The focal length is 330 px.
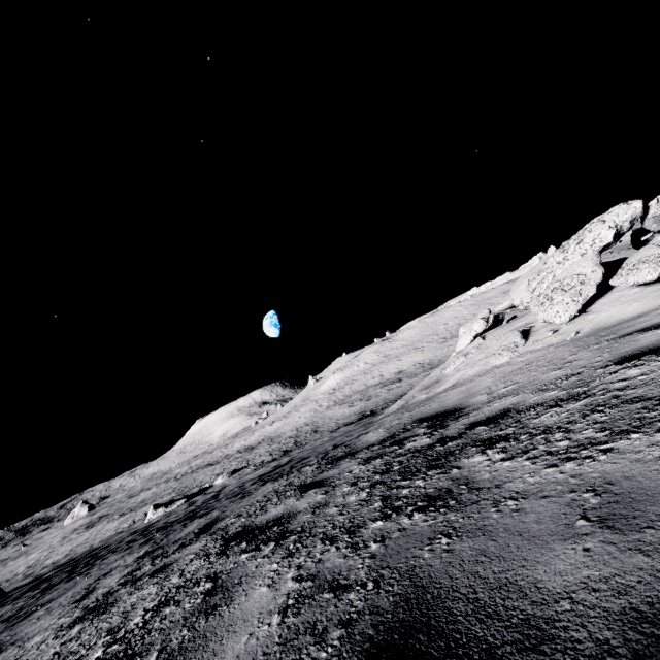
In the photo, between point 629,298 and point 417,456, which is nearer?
point 417,456

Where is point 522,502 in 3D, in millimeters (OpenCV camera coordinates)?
(899, 808, 1543)

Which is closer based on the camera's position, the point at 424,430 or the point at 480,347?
the point at 424,430

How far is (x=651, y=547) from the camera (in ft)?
3.23

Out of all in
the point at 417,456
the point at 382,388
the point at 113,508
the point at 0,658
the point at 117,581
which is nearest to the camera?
the point at 417,456

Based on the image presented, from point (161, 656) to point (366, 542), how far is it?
1.21 metres

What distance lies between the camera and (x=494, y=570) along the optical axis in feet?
3.92

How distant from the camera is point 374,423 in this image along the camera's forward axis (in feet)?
28.5

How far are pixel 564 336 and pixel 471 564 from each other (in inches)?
200

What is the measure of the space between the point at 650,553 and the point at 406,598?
804mm

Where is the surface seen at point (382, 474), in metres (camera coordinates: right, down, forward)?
(0.50, 1.38, 3.15)

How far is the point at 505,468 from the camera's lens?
199 cm

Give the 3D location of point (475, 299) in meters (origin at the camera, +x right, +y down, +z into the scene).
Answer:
(33.58, -7.00, 75.94)

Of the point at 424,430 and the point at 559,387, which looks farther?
the point at 424,430

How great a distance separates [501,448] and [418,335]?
73.7 metres

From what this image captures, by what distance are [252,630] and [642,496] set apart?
1.75 meters

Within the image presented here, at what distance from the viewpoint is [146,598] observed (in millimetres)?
2955

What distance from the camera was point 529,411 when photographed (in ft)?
8.95

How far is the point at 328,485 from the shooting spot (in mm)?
3791

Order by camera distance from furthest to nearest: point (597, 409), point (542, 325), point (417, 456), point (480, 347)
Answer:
point (480, 347) > point (542, 325) > point (417, 456) > point (597, 409)

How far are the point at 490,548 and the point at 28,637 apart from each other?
19.3ft

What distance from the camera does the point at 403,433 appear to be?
456 cm

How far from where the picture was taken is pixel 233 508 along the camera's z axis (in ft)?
19.3
